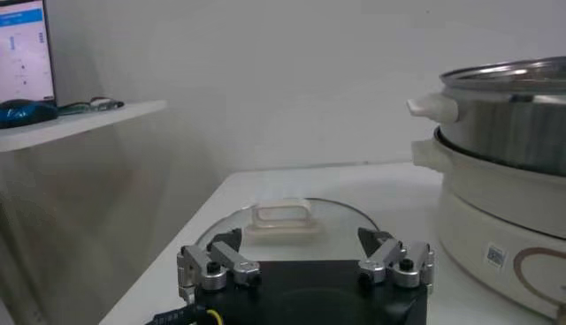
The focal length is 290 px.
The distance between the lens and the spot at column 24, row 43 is 0.64 metres.
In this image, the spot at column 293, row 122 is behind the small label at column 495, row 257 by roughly 0.43 metres.
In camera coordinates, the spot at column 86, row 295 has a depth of 1.02 metres.
